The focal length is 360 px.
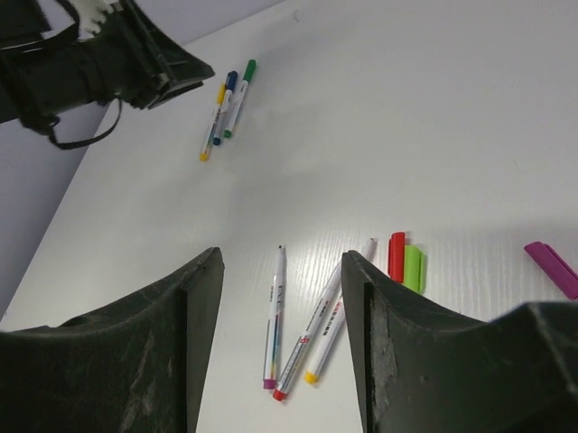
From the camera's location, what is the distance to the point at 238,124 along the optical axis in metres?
0.50

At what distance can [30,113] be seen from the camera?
30.9 cm

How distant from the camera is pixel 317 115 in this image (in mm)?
424

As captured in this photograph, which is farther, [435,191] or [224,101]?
[224,101]

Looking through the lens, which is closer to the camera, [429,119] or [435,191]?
[435,191]

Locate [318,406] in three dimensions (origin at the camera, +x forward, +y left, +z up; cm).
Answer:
(27.5, -1.7, -15.0)

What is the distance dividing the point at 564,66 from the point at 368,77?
0.18 meters

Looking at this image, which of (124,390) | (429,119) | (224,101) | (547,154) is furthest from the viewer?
(224,101)

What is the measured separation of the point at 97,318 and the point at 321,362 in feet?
0.77

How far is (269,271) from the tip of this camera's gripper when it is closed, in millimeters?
212

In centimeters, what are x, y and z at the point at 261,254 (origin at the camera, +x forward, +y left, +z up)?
(37.2, 3.6, -4.3)

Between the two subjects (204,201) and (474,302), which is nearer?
(474,302)

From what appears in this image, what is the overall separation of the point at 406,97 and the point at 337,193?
12.5cm

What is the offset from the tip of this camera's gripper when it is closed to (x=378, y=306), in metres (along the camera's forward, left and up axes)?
(-0.064, -0.023, -0.005)

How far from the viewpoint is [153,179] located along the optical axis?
54.9 cm

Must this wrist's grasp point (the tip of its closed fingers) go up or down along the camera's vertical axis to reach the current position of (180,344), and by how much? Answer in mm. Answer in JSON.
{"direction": "down", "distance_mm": 19}

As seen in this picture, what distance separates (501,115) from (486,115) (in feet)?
0.04

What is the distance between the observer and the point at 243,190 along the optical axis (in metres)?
0.43

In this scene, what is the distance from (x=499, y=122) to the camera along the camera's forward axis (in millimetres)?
303

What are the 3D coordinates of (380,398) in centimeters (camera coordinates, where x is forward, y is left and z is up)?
(8.3, -2.0, -4.4)

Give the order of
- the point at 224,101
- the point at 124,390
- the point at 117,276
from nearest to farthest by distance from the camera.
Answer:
the point at 124,390 < the point at 117,276 < the point at 224,101

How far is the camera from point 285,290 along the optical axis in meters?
0.34

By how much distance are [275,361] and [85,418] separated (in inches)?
10.48

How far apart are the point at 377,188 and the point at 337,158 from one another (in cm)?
6.3

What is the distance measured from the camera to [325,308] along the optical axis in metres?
0.30

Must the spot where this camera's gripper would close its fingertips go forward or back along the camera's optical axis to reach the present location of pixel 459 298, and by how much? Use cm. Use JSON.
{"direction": "forward", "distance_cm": 10.9}

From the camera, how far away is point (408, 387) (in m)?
0.06
